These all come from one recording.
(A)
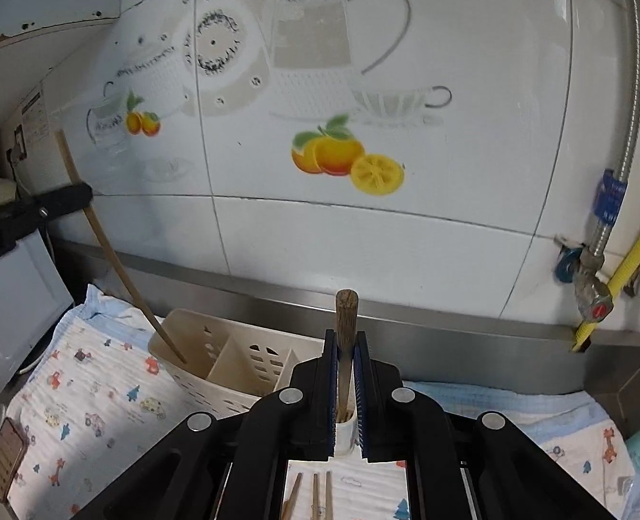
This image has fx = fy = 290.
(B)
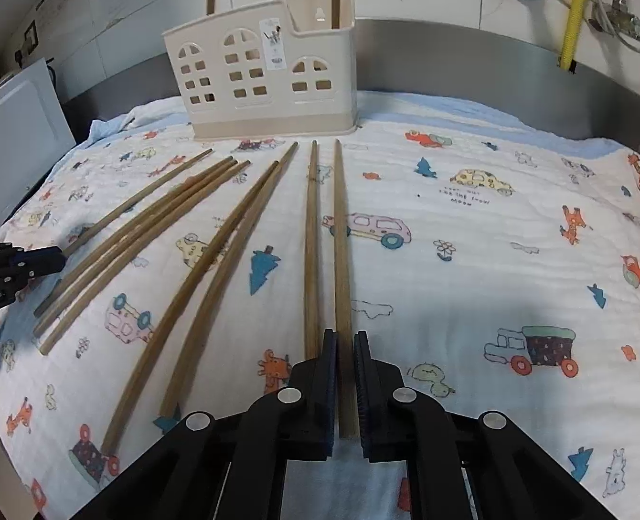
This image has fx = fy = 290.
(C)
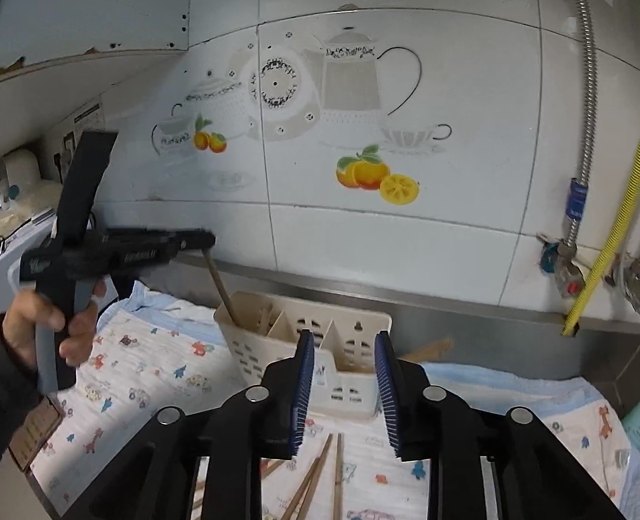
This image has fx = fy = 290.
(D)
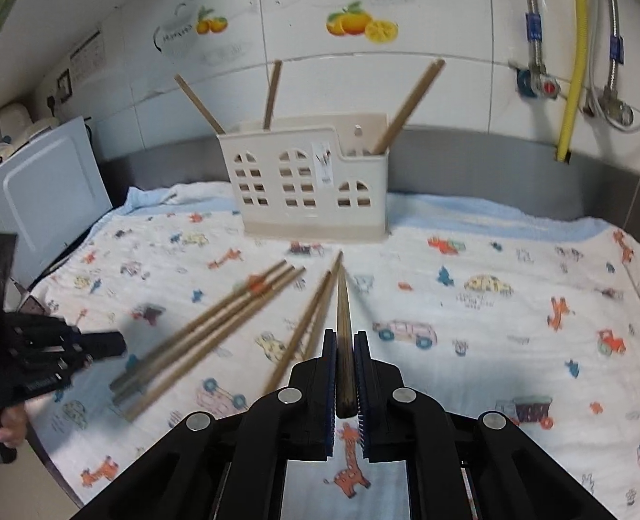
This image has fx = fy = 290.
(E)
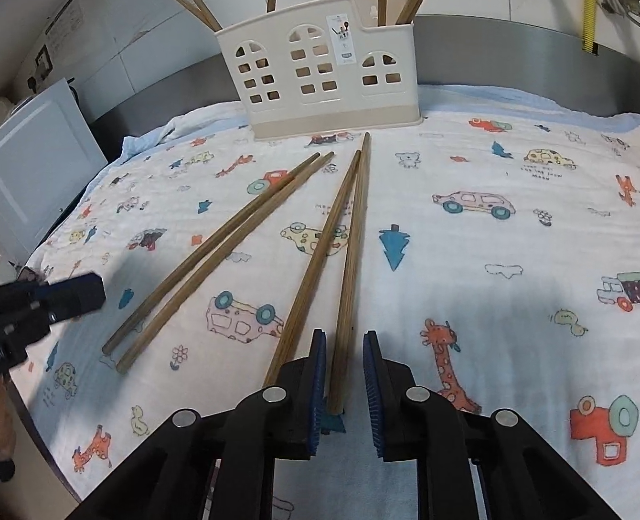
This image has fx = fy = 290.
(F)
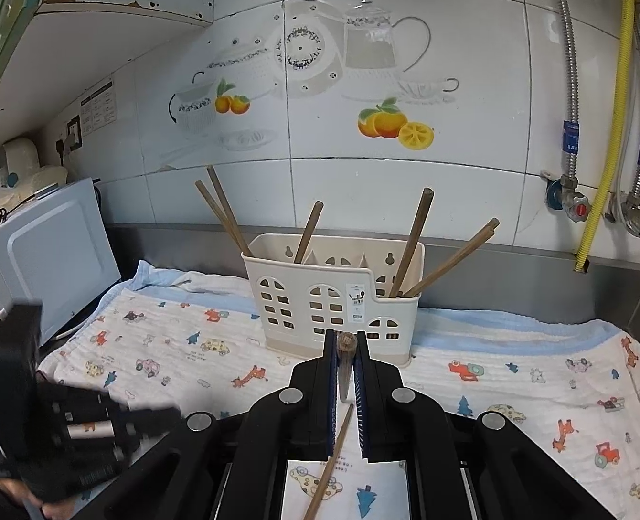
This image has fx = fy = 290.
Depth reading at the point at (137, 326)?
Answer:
17.1 inches.
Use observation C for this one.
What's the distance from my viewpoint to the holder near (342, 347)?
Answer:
13.9 inches.
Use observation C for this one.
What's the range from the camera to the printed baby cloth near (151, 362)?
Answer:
17.1 inches.
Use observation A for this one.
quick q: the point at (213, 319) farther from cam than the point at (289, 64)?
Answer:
Yes.
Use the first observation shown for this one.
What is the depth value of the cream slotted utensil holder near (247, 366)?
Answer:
11.3 inches.
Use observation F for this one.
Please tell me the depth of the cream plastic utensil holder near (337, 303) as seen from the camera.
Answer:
12.0 inches.
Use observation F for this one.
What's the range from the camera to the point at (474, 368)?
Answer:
12.4 inches.
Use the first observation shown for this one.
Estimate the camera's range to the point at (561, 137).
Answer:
6.5 inches.
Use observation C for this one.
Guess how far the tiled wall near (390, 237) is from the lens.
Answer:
14.3 inches.
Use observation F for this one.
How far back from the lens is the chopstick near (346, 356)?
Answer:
4.5 inches.
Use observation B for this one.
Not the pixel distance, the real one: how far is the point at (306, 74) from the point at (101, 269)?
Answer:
9.5 inches.
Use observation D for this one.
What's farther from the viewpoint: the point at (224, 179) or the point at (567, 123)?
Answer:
The point at (224, 179).
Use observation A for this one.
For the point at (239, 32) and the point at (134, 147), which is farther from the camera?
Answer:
The point at (134, 147).
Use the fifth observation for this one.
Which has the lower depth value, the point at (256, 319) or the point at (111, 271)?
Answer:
The point at (256, 319).
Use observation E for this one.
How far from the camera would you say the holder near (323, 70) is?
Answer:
9.4 inches.
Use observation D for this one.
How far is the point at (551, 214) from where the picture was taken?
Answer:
14.1 inches.
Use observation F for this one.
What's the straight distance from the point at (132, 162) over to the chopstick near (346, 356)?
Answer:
24.4 inches.
